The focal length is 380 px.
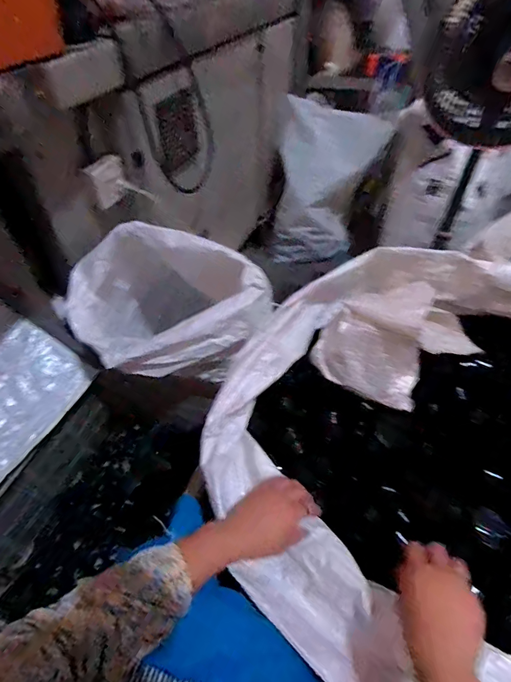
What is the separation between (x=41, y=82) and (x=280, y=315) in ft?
1.710

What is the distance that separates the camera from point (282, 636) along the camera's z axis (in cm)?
47.5

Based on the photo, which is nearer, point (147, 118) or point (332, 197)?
point (147, 118)

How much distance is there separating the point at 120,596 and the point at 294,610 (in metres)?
0.229

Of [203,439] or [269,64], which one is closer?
[203,439]

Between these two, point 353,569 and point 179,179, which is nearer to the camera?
point 353,569

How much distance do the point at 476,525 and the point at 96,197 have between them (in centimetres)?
95.6

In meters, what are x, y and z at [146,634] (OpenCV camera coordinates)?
(-0.108, 0.289, 0.379)

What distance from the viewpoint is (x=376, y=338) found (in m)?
0.611

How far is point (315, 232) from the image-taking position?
1.569 meters

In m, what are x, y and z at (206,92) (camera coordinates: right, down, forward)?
(-0.155, -0.783, 1.209)

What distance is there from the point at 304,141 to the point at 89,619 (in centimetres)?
141.8

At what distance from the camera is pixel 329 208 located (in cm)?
151.5

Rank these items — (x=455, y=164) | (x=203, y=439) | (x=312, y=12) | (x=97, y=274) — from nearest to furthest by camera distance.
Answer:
1. (x=203, y=439)
2. (x=97, y=274)
3. (x=455, y=164)
4. (x=312, y=12)

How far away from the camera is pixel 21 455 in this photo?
2.653ft

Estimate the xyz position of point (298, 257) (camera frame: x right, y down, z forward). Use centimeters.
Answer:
(18.0, -35.0, 161.7)

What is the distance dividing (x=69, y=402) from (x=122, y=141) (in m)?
0.592

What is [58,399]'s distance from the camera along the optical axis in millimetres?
892

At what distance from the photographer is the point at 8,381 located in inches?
33.91

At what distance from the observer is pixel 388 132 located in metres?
1.336

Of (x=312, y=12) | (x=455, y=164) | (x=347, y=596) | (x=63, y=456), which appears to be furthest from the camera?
(x=312, y=12)

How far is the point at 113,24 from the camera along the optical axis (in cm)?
70.1

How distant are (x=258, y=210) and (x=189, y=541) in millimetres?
1272
